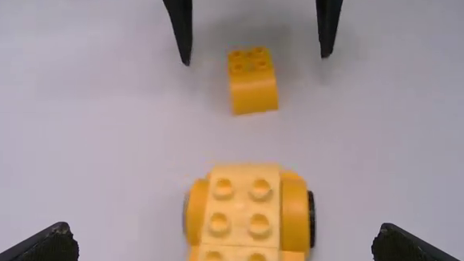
[INFO] the yellow block at (x=252, y=84) gripper-relative location (m): right by 0.02; up by 0.01; forward by 0.13
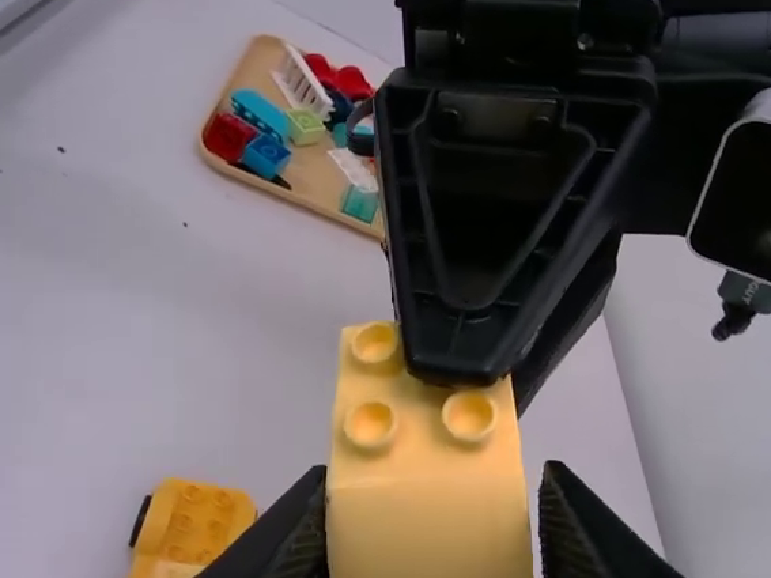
[INFO] the yellow car at (x=188, y=522) gripper-relative location (m): left by 0.14; down by 0.16; forward by 0.13
